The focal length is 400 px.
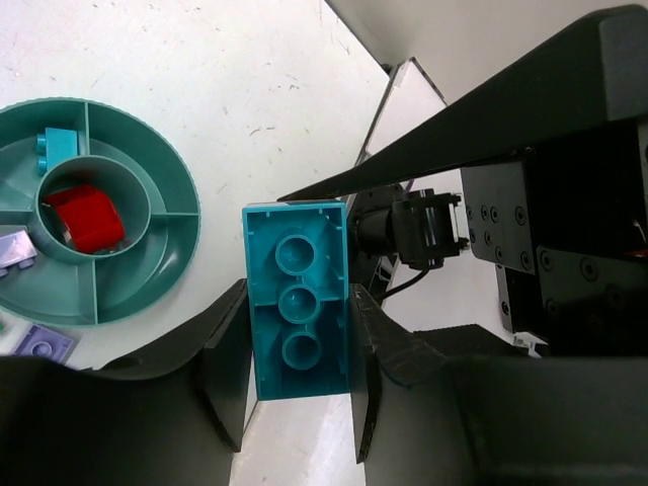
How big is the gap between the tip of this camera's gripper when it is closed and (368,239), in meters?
0.36

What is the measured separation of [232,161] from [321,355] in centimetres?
33.3

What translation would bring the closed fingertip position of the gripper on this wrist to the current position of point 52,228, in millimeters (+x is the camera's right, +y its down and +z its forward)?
(-162, -28, 100)

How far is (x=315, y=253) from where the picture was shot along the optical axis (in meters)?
0.13

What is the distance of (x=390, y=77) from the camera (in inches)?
24.26

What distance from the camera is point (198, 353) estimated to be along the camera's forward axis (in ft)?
0.26

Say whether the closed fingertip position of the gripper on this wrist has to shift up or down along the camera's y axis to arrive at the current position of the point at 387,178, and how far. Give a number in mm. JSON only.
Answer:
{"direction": "up", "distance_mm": 39}

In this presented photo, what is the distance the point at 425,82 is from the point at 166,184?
0.49 meters

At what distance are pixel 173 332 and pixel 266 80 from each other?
42.7cm

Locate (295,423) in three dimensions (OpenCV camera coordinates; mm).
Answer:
(-24, 201, 449)

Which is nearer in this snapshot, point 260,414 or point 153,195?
point 153,195

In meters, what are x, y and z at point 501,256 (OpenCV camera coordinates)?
(0.071, 0.004, 0.151)

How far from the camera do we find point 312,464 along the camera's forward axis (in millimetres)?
458

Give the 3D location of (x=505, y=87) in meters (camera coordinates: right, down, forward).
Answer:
(0.045, -0.038, 0.093)

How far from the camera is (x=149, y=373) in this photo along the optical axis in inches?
2.53

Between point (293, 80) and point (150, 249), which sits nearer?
point (150, 249)

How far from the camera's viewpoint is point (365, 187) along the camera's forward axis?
0.447 feet

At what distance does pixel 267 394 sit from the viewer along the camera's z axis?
0.13m

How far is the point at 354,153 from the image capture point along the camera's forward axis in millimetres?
545

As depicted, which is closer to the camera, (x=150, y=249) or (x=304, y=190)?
(x=304, y=190)

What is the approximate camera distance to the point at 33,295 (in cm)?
28.8

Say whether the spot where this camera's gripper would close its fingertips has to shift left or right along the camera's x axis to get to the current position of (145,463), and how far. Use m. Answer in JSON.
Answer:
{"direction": "left", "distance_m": 0.021}

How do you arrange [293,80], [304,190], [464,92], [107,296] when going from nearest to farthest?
[304,190] → [107,296] → [293,80] → [464,92]

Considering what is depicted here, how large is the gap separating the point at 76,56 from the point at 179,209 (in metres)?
0.17

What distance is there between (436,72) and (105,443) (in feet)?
2.27

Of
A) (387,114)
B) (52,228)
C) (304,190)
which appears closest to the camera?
(304,190)

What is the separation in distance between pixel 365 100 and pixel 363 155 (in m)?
0.08
